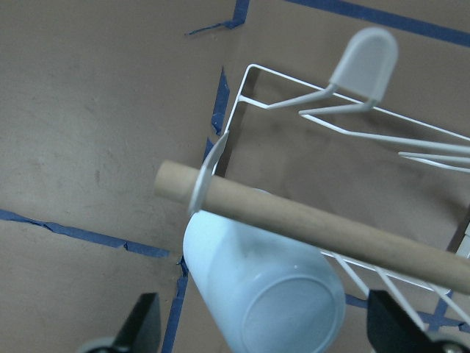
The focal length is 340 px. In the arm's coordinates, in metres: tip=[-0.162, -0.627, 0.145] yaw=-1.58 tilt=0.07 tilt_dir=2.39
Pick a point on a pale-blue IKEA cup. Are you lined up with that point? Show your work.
Pale-blue IKEA cup: pixel (250, 283)
Where the gripper would land: (262, 302)
Offset right in the image ≈ -0.005 m
Offset up in the image ≈ 0.016 m
Image right, in the arm's axes = (cos(yaw), sin(yaw)) = (cos(-1.58), sin(-1.58)) = (-0.009, -1.000)
Image up, in the arm's axes = (-sin(yaw), cos(yaw)) = (1.000, -0.009)
Move = offset right × image right + offset up × image up = -0.005 × (-0.009, -1.000) + 0.016 × (1.000, -0.009) = (0.016, 0.005) m
New position = tip + move = (-0.162, -0.627) + (0.016, 0.005) = (-0.146, -0.622) m
Length of the move = √(0.016² + 0.005²) = 0.017 m
Lined up (within 0.02 m)? 0.017 < 0.02, so yes
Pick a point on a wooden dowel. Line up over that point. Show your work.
Wooden dowel: pixel (330, 228)
Where the gripper would land: (262, 302)
Offset right in the image ≈ 0.024 m
Offset up in the image ≈ 0.045 m
Image right, in the arm's axes = (cos(yaw), sin(yaw)) = (cos(-1.58), sin(-1.58)) = (-0.009, -1.000)
Image up, in the arm's axes = (-sin(yaw), cos(yaw)) = (1.000, -0.009)
Move = offset right × image right + offset up × image up = 0.024 × (-0.009, -1.000) + 0.045 × (1.000, -0.009) = (0.045, -0.024) m
New position = tip + move = (-0.162, -0.627) + (0.045, -0.024) = (-0.117, -0.651) m
Length of the move = √(0.045² + (-0.024)²) = 0.051 m
Lined up before moving (within 0.02 m)? 0.051 ≥ 0.02, so no
